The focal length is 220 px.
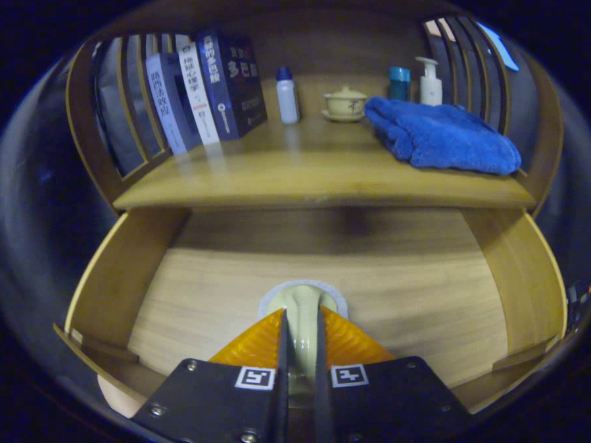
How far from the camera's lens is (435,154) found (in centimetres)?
16.4

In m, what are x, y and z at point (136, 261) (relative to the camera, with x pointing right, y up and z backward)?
(-0.223, -0.060, -0.235)

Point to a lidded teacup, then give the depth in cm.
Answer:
(345,104), 30.2 cm

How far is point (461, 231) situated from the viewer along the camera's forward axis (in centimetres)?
25.7

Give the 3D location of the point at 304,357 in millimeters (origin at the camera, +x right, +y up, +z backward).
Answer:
(4, -85, -95)

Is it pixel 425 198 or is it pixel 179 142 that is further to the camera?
pixel 179 142

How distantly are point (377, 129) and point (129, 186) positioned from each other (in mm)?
354

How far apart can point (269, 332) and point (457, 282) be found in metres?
0.233

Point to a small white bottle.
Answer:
[287,96]

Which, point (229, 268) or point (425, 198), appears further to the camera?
point (229, 268)

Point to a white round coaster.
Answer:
[267,298]

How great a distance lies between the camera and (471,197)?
0.144 m

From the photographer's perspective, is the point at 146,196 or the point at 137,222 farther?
the point at 137,222

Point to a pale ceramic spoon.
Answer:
(304, 314)

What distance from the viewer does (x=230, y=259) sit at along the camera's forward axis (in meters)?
0.282

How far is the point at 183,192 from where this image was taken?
0.203 m

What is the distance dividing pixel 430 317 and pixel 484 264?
0.130 metres

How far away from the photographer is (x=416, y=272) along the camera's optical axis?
0.225 meters

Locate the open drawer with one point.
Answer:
(120,275)

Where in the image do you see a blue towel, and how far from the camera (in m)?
(442,135), 0.155 m

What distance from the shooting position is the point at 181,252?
12.07 inches

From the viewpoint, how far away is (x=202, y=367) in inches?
2.33

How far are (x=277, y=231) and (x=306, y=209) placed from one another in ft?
0.215
